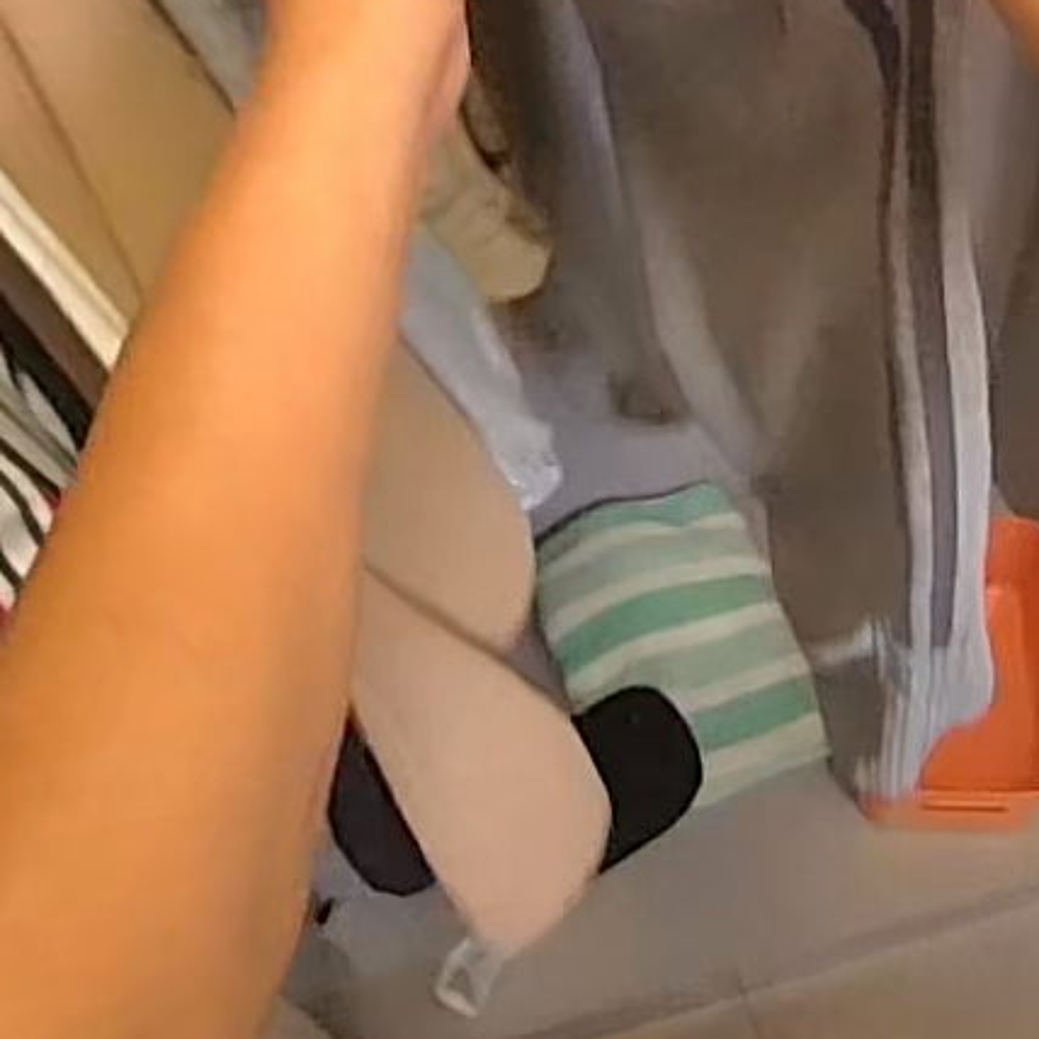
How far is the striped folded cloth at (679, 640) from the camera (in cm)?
140.4
